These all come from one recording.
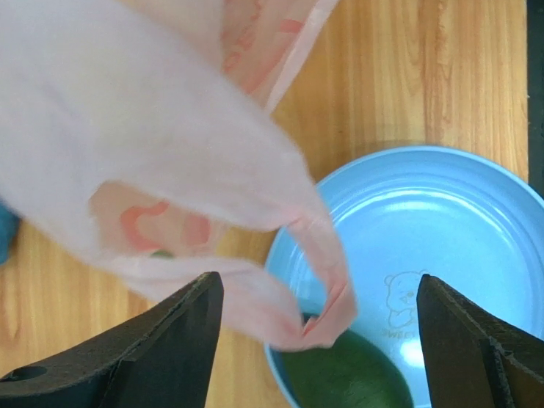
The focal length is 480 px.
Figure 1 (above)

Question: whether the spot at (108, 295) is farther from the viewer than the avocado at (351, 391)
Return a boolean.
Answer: True

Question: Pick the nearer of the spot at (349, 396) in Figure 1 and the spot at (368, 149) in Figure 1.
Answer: The spot at (349, 396) in Figure 1

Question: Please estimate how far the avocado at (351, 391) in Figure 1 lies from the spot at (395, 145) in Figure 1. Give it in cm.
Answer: 16.1 centimeters

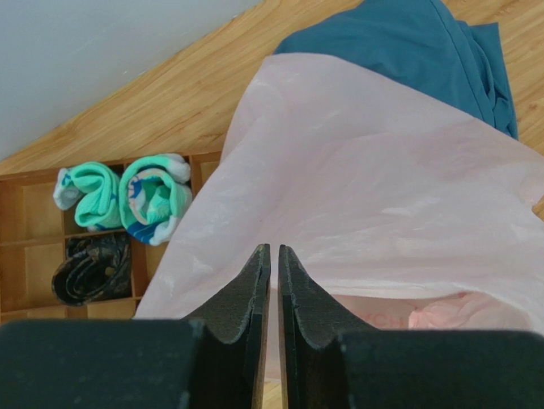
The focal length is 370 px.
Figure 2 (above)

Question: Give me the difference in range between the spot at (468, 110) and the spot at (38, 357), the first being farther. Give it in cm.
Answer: 42.3 centimeters

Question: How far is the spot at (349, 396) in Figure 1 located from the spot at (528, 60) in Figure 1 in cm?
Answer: 25.0 centimeters

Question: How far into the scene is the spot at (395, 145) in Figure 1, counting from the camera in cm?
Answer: 31.8 centimeters

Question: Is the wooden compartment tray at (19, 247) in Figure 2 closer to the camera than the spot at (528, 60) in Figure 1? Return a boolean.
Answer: False

